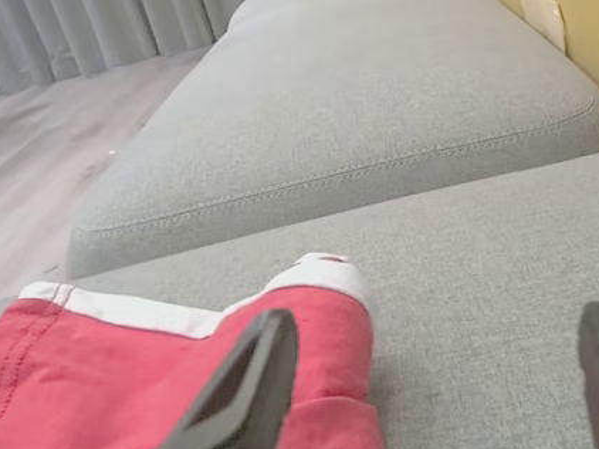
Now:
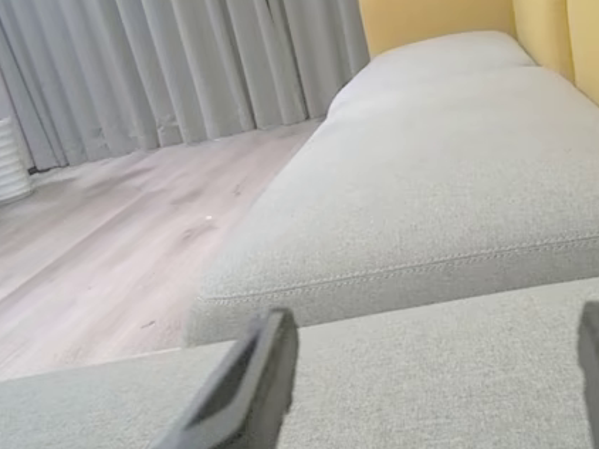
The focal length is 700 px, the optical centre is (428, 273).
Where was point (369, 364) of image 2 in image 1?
[243, 283]
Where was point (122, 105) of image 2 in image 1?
[9, 37]
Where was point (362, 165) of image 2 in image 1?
[255, 79]
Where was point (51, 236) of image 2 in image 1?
out of view
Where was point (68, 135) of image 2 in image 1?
out of view
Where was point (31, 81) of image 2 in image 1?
out of view
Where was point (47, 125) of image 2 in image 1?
out of view
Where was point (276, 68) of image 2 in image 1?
out of view
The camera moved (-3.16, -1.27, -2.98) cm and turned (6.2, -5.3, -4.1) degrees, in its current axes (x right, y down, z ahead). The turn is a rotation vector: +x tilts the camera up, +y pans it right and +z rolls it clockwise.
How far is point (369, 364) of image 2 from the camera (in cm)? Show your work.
In image 1: (243, 283)
Lens distortion: small
Without the rotation = (243, 283) rotated by (-6.2, 5.3, 4.1) degrees = (307, 347)
Parallax in x = 307 - 369 = -62 px
Pixels from centre = 307 - 428 = -121 px
Depth = (focal length × move right - pixels from centre × move ahead) / parallax = (700 × (-3.16) - (-121) × (-2.98)) / (-62) = (-2212 - 360.58) / (-62) = -2572.58 / (-62) = 41.5 cm
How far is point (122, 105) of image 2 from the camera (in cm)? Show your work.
In image 1: (9, 37)
Lens distortion: small
Without the rotation = (9, 37) rotated by (-6.2, 5.3, 4.1) degrees = (117, 103)
Parallax in x = 117 - 122 = -5 px, too small to triangulate
Estimated depth ≈ 380.8 cm
